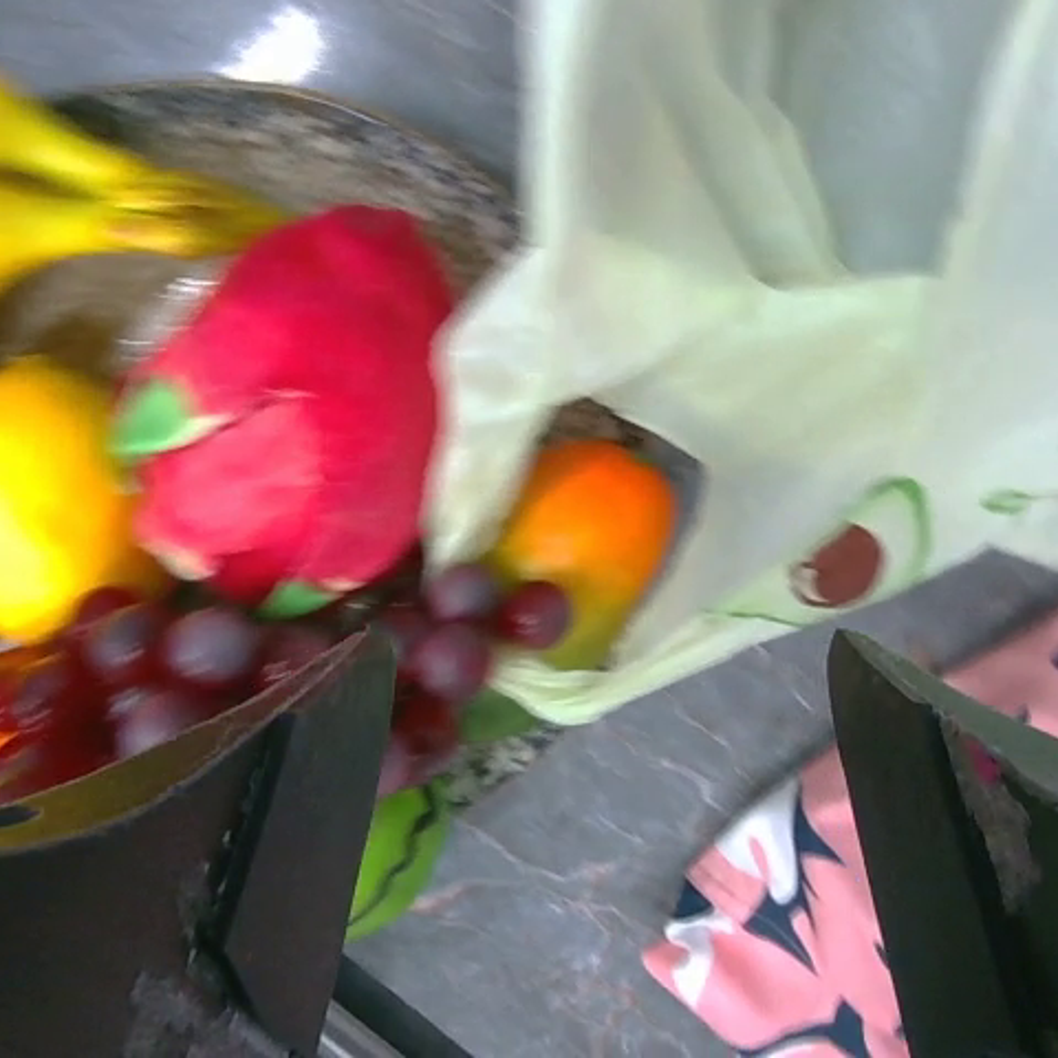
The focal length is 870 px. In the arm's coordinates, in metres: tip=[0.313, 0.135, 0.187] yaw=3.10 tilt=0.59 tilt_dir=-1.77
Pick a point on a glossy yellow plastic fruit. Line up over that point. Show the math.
Glossy yellow plastic fruit: pixel (25, 505)
Going straight down, the gripper lands at: (573, 493)
Error right in the image ~ -0.152 m
Error up in the image ~ 0.003 m
Image right, in the arm's axes = (cos(yaw), sin(yaw)) = (cos(3.10), sin(3.10)) = (-0.999, 0.042)
Image up, in the arm's axes = (-sin(yaw), cos(yaw)) = (-0.042, -0.999)
Move = error right * image right + error up * image up = -0.152 * (-0.999, 0.042) + 0.003 * (-0.042, -0.999) = (0.152, -0.009) m
New position = tip + move = (0.313, 0.135) + (0.152, -0.009) = (0.465, 0.126) m
Distance to move = sqrt(0.152**2 + (-0.009)**2) = 0.152 m
Already lined up (within 0.02 m)? 0.152 >= 0.02, so no
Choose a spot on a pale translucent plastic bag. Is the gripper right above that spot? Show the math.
Pale translucent plastic bag: pixel (785, 303)
Going straight down, the gripper lands at: (573, 493)
Error right in the image ~ 0.051 m
Error up in the image ~ 0.056 m
Image right, in the arm's axes = (cos(yaw), sin(yaw)) = (cos(3.10), sin(3.10)) = (-0.999, 0.042)
Image up, in the arm's axes = (-sin(yaw), cos(yaw)) = (-0.042, -0.999)
Move = error right * image right + error up * image up = 0.051 * (-0.999, 0.042) + 0.056 * (-0.042, -0.999) = (-0.053, -0.054) m
New position = tip + move = (0.313, 0.135) + (-0.053, -0.054) = (0.260, 0.081) m
Distance to move = sqrt((-0.053)**2 + (-0.054)**2) = 0.076 m
Lined up (within 0.02 m)? 0.076 >= 0.02, so no
